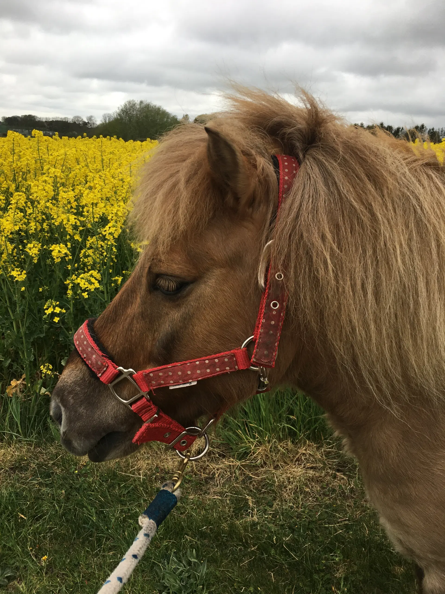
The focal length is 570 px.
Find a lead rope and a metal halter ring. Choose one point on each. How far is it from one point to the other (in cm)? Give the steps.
Lead rope: at (152, 521), depth ~ 58.6 cm
Metal halter ring: at (197, 434), depth ~ 63.5 cm
Offset across the image ~ 8.9 cm
Depth offset = 63.5 - 58.6 = 4.9 cm
Distance = sqrt(offset across the image**2 + depth offset**2) = sqrt(8.9**2 + 4.9**2) = 10.2 cm
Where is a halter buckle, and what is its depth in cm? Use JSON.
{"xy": [259, 369], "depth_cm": 56.8}
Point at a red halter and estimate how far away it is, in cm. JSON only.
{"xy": [197, 366], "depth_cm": 56.9}
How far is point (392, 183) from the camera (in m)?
0.546
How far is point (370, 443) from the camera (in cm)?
60.1
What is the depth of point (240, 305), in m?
0.554
